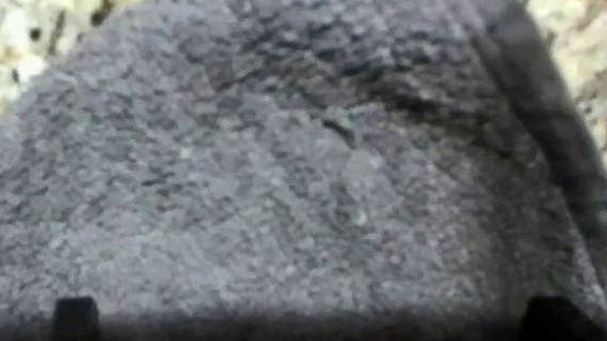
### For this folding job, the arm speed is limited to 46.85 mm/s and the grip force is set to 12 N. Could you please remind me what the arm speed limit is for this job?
The arm speed limit is 46.85 mm/s.

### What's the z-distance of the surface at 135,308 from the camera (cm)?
15.5

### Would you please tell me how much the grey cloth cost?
I'm sorry, but I can't tell the cloth's price from a photo.

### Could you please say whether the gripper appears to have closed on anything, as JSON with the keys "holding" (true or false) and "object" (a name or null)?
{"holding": false, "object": null}

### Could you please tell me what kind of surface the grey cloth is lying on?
A light, speckled, stone-like surface.

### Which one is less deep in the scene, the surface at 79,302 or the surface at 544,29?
surface at 79,302

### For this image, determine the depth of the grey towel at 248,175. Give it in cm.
15.8

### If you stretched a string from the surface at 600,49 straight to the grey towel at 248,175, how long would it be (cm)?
7.4

